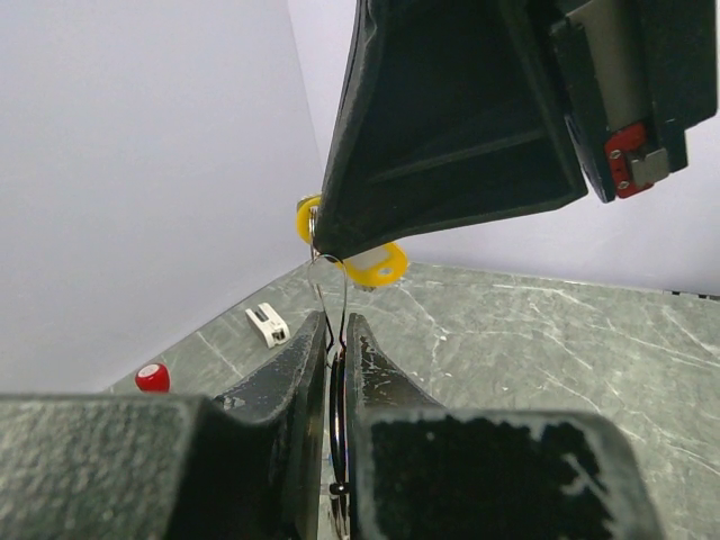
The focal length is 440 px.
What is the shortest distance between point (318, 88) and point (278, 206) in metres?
0.24

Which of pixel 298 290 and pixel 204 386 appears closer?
pixel 204 386

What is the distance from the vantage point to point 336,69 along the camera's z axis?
0.79 metres

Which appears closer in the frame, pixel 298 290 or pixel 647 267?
pixel 647 267

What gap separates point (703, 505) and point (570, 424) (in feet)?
1.36

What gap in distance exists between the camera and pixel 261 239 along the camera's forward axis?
838 millimetres

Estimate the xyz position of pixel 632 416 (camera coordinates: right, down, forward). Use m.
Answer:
(0.259, 0.136, 0.412)

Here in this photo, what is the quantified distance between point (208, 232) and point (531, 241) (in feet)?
1.77

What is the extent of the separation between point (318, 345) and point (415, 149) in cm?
5.8

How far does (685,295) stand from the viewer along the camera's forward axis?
1.874 ft

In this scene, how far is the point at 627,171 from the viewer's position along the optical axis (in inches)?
3.76

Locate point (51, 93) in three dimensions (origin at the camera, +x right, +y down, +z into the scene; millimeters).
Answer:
(-383, -223, 542)

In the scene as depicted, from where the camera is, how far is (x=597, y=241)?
659 mm

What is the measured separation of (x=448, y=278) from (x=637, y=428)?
14.61 inches

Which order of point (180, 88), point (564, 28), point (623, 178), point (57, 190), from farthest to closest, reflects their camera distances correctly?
point (180, 88), point (57, 190), point (623, 178), point (564, 28)

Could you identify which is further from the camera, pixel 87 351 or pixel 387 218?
pixel 87 351

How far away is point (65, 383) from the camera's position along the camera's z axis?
612 millimetres

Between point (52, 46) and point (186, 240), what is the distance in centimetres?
30.5

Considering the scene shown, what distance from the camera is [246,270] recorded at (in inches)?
32.45

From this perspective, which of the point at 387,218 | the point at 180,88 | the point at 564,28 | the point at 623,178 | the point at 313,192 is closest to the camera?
the point at 564,28

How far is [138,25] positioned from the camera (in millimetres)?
606

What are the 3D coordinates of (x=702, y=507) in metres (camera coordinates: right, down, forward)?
(0.258, 0.176, 0.328)

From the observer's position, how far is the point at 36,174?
54.5cm
